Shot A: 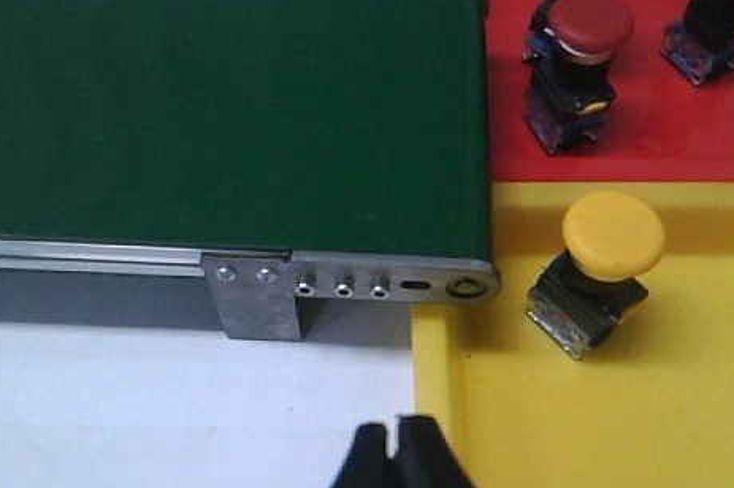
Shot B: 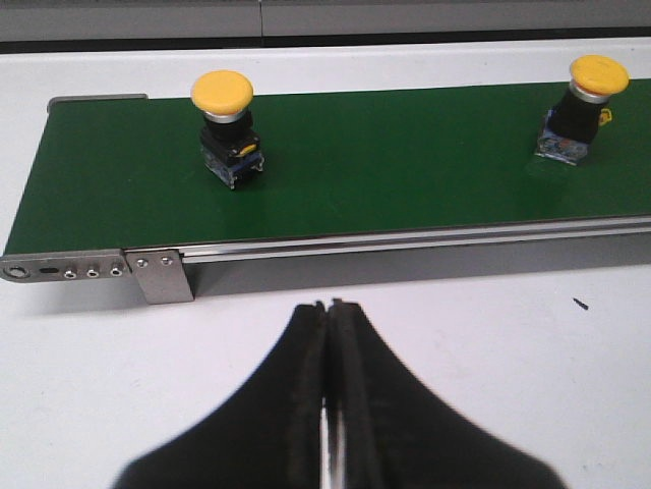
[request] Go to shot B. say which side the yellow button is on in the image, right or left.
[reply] Left
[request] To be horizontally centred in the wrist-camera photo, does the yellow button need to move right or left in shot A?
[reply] Left
